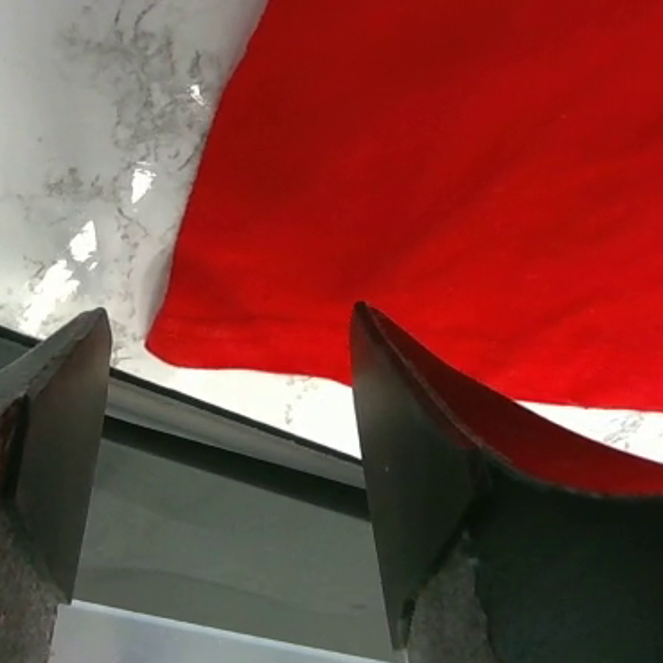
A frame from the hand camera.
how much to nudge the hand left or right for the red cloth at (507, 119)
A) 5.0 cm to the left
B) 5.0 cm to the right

B

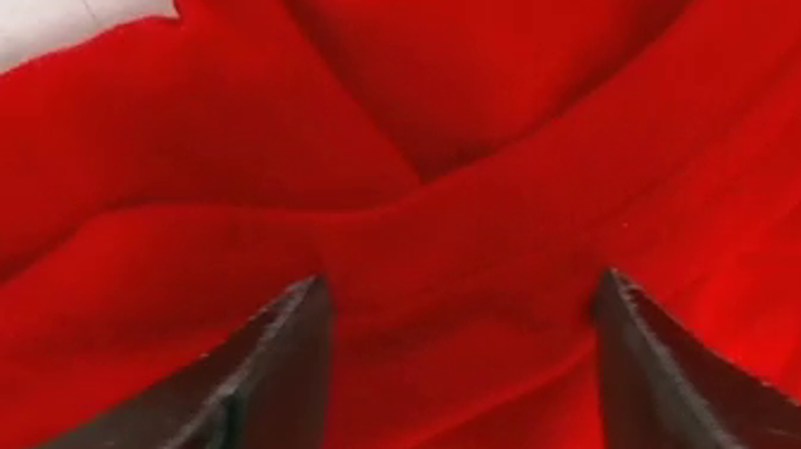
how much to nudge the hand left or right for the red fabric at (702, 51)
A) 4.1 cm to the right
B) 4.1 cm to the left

A

